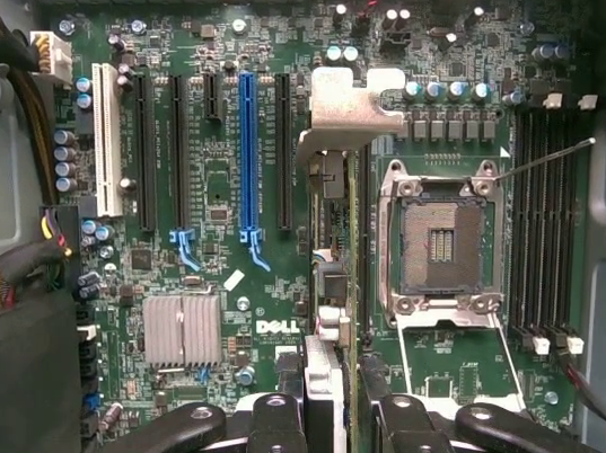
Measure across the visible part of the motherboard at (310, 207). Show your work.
True span: about 30.5 cm
Endpoints: (80, 212), (584, 202)
Span in pixels = sqrt((584 - 80)^2 + (212 - 202)^2) = 504 px
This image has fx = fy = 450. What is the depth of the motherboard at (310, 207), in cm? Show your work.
Distance = focal length * true span / span in pixels = 450 * 30.5 / 504 = 27.2 cm
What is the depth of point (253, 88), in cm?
25.4
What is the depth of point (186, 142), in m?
0.260
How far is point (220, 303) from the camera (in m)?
0.271
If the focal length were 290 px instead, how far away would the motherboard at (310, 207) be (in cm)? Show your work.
Distance = focal length * true span / span in pixels = 290 * 30.5 / 504 = 17.5 cm
